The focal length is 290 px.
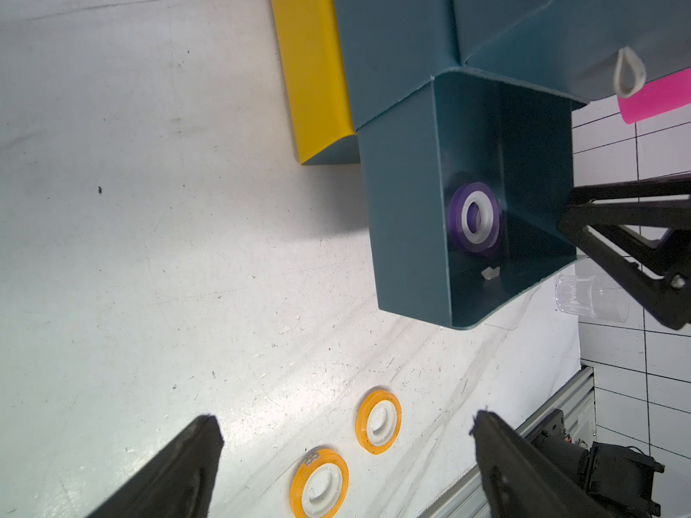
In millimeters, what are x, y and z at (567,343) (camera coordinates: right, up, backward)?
(459, -165, -619)

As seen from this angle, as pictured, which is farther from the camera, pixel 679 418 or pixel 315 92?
pixel 679 418

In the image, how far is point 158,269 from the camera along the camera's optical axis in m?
0.183

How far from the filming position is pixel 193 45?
19.7 cm

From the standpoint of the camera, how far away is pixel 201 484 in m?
0.083

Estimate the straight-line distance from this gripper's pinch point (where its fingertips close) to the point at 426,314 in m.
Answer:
0.087

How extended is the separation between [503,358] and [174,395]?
0.456 metres

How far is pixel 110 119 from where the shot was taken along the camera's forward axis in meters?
0.170

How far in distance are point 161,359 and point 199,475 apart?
0.128m

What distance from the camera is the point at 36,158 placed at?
0.150 m

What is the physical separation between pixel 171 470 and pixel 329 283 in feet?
0.655

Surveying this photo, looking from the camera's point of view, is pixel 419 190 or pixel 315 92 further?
pixel 315 92

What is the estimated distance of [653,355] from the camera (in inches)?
22.75

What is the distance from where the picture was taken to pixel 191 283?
19.5 cm

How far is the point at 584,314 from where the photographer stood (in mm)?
531

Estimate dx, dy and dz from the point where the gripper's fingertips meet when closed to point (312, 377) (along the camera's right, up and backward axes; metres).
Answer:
(-0.025, -0.046, -0.157)

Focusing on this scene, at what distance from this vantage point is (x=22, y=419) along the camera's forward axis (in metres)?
0.146

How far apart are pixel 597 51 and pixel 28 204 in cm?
28.9

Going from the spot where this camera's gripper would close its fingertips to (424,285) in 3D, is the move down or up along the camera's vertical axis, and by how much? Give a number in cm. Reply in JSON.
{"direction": "up", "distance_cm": 3.7}

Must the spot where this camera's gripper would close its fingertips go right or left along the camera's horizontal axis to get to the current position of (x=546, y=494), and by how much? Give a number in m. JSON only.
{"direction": "right", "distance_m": 0.046}

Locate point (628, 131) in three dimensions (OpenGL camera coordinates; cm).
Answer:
(54.9, 23.3, -58.4)

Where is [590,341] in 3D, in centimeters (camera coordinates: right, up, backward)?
(53.2, -16.8, -65.0)

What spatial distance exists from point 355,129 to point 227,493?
0.253 meters

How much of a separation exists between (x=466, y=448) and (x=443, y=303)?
1.133 feet

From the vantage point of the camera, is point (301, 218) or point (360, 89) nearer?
point (360, 89)

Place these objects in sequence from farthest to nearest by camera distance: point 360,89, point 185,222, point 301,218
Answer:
point 301,218 > point 185,222 > point 360,89

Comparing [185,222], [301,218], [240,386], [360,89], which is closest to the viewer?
[360,89]
